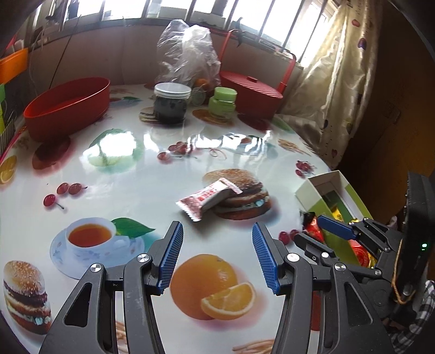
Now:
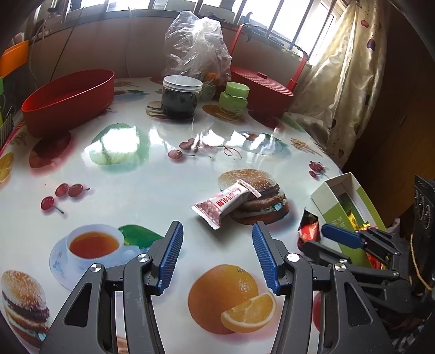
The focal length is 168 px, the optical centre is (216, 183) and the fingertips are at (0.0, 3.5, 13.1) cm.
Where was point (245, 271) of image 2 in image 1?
[225, 261]
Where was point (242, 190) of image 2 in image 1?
[222, 187]
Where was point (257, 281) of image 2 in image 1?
[237, 272]
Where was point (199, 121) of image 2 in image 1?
[188, 125]
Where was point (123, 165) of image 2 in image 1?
[117, 167]
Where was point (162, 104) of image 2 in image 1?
[154, 110]
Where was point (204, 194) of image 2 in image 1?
[188, 191]
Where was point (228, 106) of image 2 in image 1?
[217, 110]
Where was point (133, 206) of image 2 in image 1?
[126, 202]
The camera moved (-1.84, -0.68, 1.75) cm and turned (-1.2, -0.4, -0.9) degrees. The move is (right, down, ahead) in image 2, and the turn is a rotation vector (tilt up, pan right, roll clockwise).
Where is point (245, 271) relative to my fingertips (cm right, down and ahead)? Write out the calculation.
In image 1: (225, 261)
Lens distortion: too large to triangulate
Estimated depth ≈ 13.7 cm
Right of the camera ≈ 2.7 cm
Down from the camera ≈ 8.2 cm
From the fingertips = (right, down, depth) − fingertips = (2.7, 8.2, 13.7) − (0.0, 3.5, 13.1) = (2.7, 4.7, 0.6) cm
Would closing now pinch that exact spot? no
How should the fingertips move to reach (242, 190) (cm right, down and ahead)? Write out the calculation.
In image 1: (222, 187)
Lens distortion: small
Corrected for the turn = (222, 187) rotated by (1.2, 0.4, 0.9) degrees = (223, 184)
Disparity in x = 223 − 242 = -19 px
Pixels from centre = 223 − 216 = 7 px
Depth = (focal length × move right − pixels from centre × move ahead) / disparity = (168 × (-1.84) − 7 × 1.75) / (-19) = (-309.12 − 12.25) / (-19) = -321.37 / (-19) = 16.9 cm
Right of the camera = (x − centre x) × depth / focal length = (242 − 216) × 16.9 / 168 = 2.6 cm
Down from the camera = (y − centre y) × depth / focal length = (190 − 183) × 16.9 / 168 = 0.7 cm
From the fingertips = (right, down, depth) − fingertips = (2.6, 0.7, 16.9) − (0.0, 3.5, 13.1) = (2.6, -2.8, 3.8) cm
Would closing now pinch that exact spot? no
